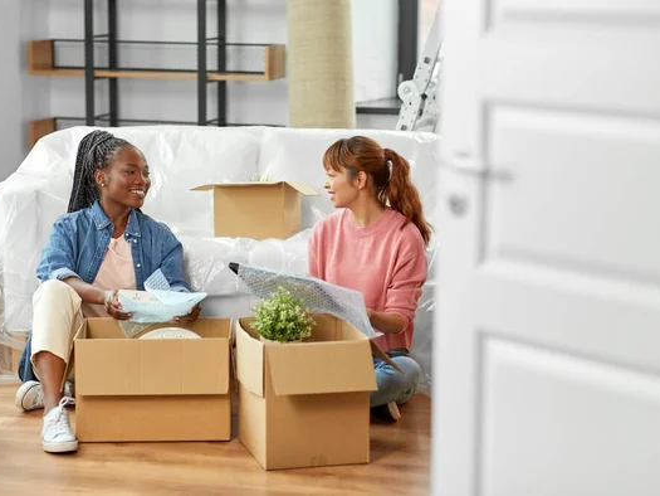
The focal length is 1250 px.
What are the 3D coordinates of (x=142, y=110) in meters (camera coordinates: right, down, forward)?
(-0.98, -0.72, 6.54)

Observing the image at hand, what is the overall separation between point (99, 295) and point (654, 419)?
5.87 ft

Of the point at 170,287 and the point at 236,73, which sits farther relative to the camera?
the point at 236,73

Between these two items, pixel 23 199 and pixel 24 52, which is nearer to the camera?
pixel 23 199

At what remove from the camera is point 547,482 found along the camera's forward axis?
7.74 feet

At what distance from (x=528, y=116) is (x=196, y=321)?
1.45m

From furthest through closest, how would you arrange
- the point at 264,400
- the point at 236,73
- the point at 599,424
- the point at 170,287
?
the point at 236,73 → the point at 170,287 → the point at 264,400 → the point at 599,424

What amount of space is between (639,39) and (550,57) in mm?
182

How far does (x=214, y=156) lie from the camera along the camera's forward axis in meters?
4.38

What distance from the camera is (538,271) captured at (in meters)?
2.31

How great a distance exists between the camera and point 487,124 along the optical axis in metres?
2.34

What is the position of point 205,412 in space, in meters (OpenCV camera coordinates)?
(-0.33, 0.43, 3.26)

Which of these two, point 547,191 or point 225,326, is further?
point 225,326

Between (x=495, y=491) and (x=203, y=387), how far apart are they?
1.00 meters

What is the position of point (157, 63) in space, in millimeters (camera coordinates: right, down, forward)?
(-885, -946, 6411)

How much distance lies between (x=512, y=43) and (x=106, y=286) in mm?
1723

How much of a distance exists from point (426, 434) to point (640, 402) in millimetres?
1269

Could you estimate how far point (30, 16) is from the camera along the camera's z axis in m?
6.36

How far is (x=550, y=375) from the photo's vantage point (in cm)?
231

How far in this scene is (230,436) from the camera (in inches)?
131

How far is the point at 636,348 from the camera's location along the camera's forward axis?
218 cm

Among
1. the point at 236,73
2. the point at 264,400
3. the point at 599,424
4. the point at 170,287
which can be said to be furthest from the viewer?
the point at 236,73

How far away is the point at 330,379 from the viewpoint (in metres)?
3.01
